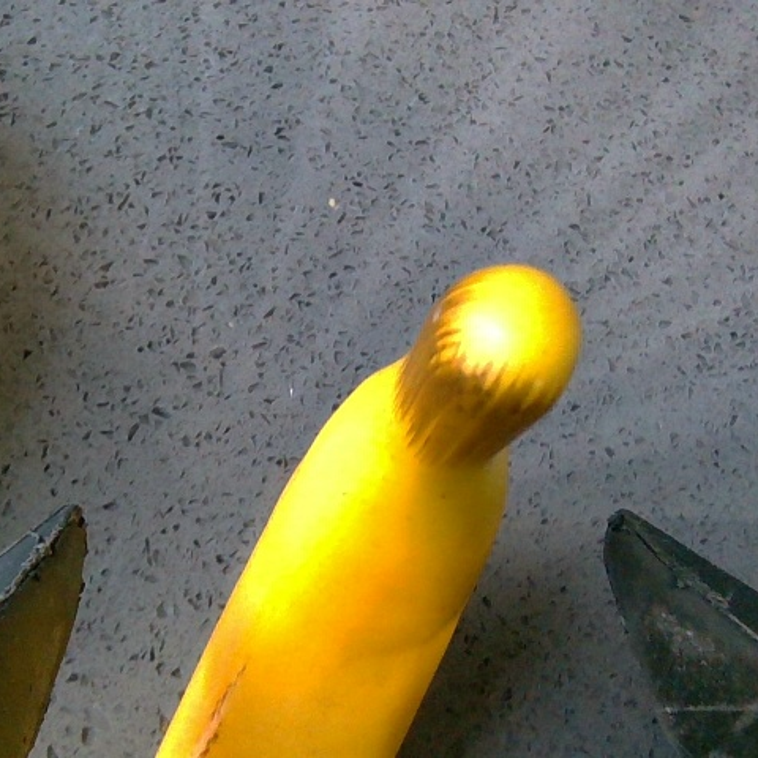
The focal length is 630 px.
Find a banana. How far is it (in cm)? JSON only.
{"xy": [333, 630], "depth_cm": 8.8}
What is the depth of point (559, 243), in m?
0.17
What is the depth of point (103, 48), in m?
0.17
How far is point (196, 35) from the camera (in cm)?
17.2
